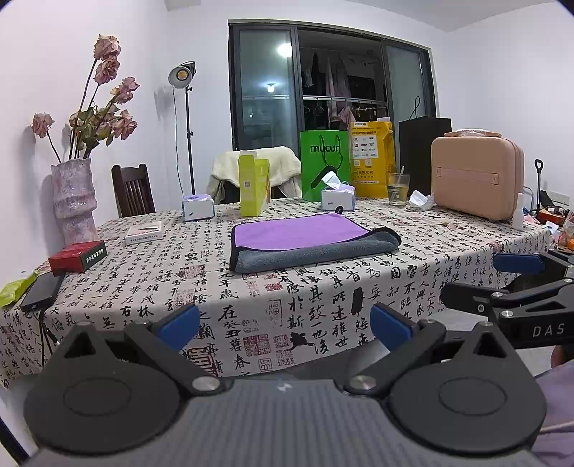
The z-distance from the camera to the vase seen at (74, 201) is 526 mm.
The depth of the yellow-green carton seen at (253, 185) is 756 mm.
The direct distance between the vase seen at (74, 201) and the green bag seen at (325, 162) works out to 835 mm.
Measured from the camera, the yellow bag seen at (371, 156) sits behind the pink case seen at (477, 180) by 375 mm.
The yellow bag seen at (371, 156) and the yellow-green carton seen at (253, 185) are 506 mm apart.
